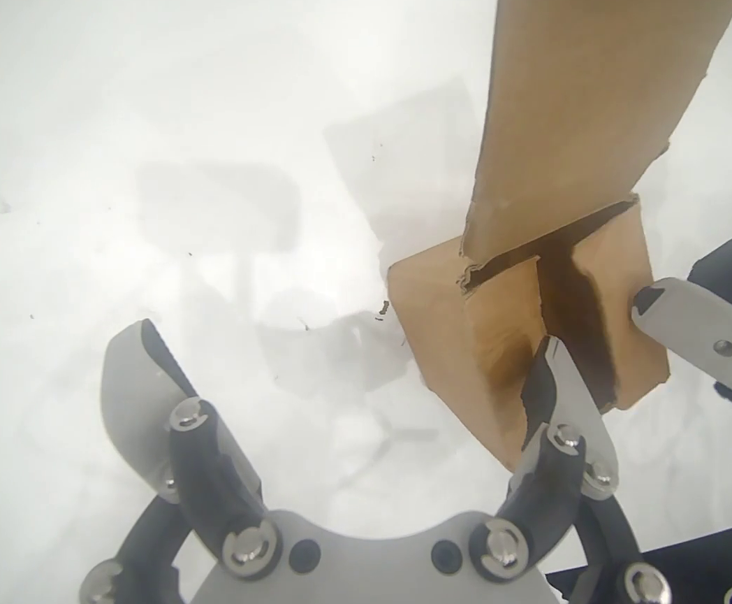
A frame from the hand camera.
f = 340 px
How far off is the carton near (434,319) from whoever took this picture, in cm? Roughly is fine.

14

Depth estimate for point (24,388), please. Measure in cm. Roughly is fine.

16

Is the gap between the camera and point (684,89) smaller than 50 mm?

No

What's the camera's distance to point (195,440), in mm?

74

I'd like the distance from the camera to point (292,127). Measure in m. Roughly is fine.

0.17

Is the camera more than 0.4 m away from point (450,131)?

No

